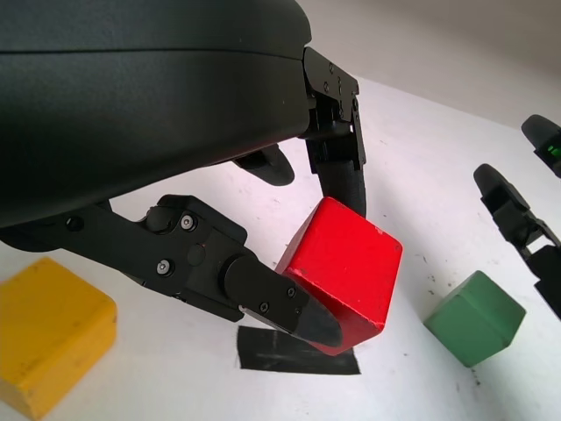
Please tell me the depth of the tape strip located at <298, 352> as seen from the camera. 22.7 cm.
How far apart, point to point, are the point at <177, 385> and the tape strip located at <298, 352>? 7.9 cm.
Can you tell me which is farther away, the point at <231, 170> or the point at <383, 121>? The point at <383, 121>.
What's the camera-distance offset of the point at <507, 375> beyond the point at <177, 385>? 8.3 cm.
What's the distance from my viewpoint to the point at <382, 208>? 37.1 cm.
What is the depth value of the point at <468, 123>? 64.7 cm.
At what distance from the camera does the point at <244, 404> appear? 19.4 cm.
